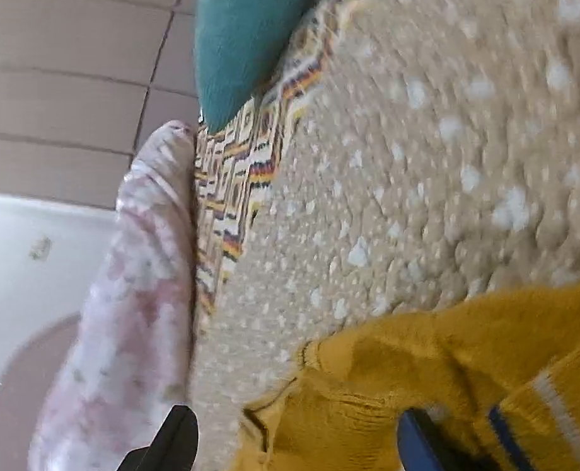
Along the viewing direction, how far away is the blanket at (524,130) in m? 0.136
How much distance separates the camera from the surface at (34,274) in m? 1.712
